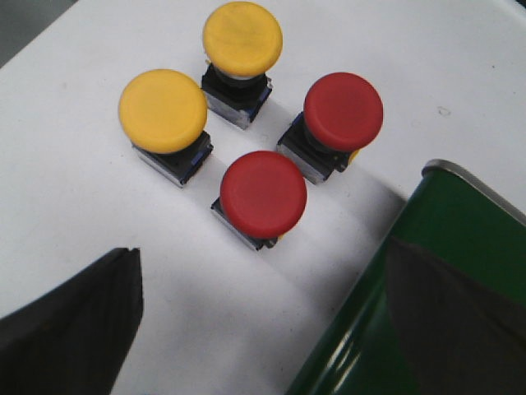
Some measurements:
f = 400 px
How wide is the red button at <264, 189> from the gripper's point of view?
1. 3.7 cm
2. 6.9 cm
1
Along the viewing direction, how far away is the red button at <264, 189>?
1. 76.1 cm
2. 36.4 cm
3. 17.4 cm
4. 159.0 cm
3
Measured side to side, is the yellow button at <163, 104> larger than 2 cm?
1. Yes
2. No
1
